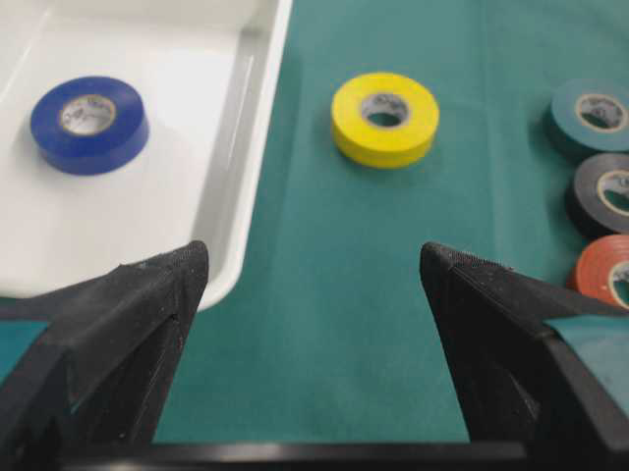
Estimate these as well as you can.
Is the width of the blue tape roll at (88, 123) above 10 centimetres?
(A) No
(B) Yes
A
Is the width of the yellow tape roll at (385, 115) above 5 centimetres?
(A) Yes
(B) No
A
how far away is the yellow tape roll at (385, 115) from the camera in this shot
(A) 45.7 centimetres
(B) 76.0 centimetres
A
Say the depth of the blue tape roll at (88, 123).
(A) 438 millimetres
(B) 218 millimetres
A
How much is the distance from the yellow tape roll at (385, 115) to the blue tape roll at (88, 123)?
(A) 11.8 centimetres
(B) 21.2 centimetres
B
